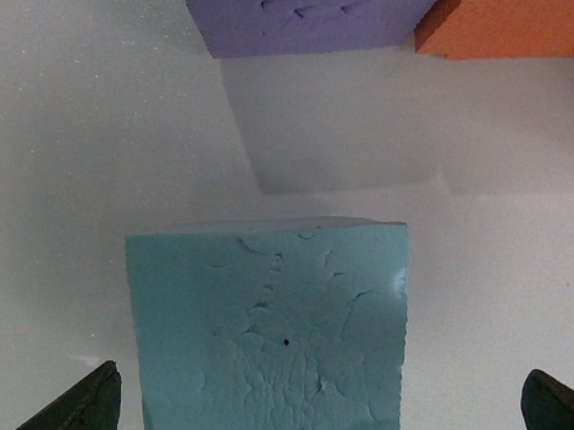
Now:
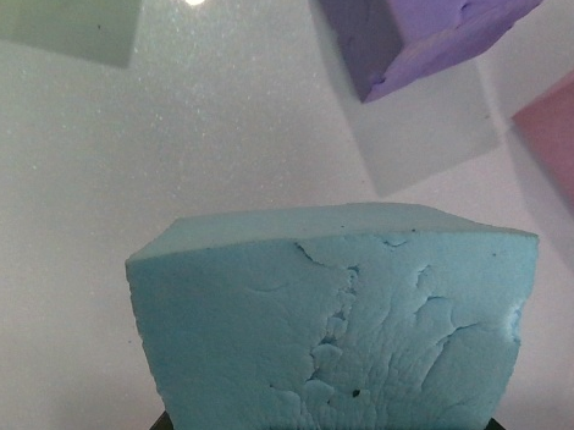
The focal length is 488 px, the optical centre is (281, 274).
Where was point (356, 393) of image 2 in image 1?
moved
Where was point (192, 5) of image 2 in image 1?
out of view
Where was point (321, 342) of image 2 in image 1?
moved
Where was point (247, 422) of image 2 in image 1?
moved
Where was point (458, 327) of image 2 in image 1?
moved
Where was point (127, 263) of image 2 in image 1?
moved
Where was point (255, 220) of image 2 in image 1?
moved
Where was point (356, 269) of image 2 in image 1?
moved
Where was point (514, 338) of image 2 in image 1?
moved
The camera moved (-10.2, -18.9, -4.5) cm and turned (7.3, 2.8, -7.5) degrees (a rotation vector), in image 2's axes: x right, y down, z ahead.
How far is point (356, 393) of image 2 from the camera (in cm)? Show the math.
In image 1: it moved, so can't triangulate
Depth: about 7.5 cm
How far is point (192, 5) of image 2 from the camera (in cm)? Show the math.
In image 1: out of view, so can't triangulate
Depth: about 20.0 cm
